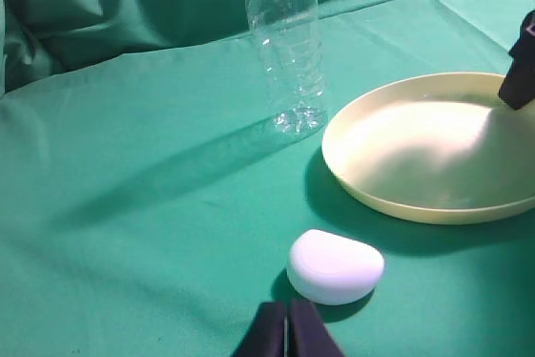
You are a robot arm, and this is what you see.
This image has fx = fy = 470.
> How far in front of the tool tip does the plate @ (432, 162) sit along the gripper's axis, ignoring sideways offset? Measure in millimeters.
256 millimeters
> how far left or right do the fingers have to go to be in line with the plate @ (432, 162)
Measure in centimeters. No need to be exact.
12 centimeters right
